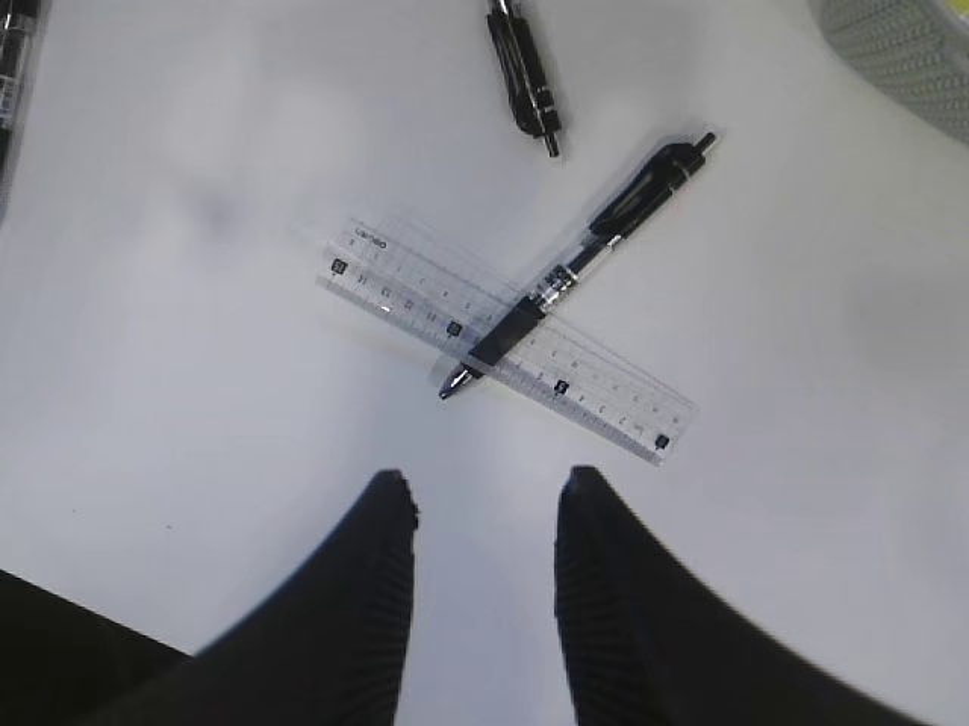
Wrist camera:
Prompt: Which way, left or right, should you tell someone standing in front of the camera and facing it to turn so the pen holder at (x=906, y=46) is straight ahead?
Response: Left

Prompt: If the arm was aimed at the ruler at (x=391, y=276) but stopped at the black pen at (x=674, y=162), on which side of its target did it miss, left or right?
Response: Right

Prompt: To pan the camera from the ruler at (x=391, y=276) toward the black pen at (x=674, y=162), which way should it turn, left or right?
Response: Right

